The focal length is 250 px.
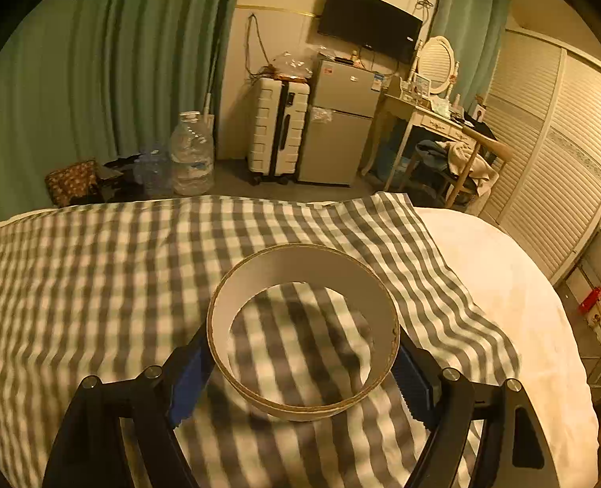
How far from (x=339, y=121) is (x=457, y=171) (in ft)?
2.276

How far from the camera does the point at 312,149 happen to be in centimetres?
133.3

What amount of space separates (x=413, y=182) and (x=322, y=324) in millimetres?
1640

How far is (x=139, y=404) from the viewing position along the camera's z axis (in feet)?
0.156

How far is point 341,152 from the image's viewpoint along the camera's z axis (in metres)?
1.381

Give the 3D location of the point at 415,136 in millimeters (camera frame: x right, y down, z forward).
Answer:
(719, -688, 1317)

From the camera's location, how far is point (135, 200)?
106.5 cm

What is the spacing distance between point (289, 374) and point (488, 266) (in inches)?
10.03

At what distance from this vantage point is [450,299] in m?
0.173

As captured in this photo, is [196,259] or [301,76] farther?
[301,76]

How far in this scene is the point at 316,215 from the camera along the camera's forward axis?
0.228 m

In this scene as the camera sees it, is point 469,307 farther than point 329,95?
No

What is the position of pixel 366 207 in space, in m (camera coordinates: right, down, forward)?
(0.064, -0.036, 0.233)

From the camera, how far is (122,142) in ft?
4.339

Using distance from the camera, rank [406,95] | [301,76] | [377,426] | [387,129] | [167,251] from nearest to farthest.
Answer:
1. [377,426]
2. [167,251]
3. [301,76]
4. [406,95]
5. [387,129]

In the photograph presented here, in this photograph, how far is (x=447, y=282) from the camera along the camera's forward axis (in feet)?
0.619

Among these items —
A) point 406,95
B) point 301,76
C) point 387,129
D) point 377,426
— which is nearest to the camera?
point 377,426

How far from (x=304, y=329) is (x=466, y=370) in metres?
0.114

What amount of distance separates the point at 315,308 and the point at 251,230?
0.083m

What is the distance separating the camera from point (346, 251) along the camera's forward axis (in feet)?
0.649

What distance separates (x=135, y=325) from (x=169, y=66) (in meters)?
1.738

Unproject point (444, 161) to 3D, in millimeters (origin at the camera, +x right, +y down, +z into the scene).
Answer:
(777, -458, 1114)

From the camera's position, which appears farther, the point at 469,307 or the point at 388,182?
the point at 388,182
